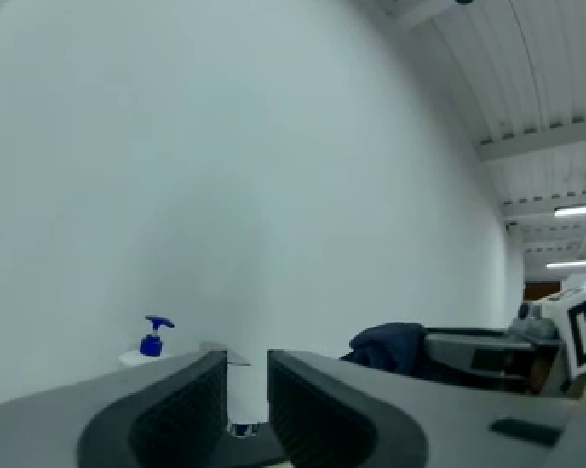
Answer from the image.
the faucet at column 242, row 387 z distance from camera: 0.49 meters
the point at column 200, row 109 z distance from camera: 0.45 meters
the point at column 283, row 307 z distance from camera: 0.56 meters
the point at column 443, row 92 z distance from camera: 1.75 meters
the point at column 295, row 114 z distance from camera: 0.63 meters
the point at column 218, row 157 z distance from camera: 0.47 meters
